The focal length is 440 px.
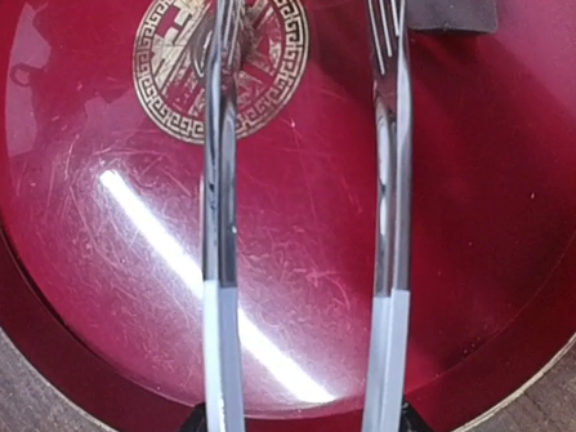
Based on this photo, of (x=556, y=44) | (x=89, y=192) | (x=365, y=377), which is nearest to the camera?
(x=556, y=44)

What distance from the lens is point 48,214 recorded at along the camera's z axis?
17.5 centimetres

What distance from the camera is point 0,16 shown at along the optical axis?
6.89 inches

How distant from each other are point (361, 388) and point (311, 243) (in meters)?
0.055

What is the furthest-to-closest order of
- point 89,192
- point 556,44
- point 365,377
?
1. point 89,192
2. point 365,377
3. point 556,44

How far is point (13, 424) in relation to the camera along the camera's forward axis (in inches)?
8.23

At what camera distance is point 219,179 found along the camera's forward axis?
83 millimetres

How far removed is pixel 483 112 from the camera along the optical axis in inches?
4.99

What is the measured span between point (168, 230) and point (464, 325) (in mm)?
110

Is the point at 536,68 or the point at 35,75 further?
the point at 35,75

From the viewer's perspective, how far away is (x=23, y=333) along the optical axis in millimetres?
165

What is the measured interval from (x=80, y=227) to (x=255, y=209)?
0.261 ft

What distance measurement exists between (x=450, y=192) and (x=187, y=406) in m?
0.130

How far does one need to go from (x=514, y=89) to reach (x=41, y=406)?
0.263m

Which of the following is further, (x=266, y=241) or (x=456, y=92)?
(x=266, y=241)

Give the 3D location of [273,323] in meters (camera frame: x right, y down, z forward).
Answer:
(-0.005, 0.038, 0.152)

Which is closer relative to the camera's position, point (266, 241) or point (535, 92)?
point (535, 92)

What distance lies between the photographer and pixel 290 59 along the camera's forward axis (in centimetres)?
14.0

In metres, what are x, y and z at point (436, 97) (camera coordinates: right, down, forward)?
(0.047, -0.037, 0.130)

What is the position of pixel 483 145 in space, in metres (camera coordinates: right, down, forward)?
(0.062, -0.022, 0.128)

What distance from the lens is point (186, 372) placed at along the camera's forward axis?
0.164 meters

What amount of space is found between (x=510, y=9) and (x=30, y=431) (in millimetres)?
309

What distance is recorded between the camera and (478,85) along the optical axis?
0.126 metres
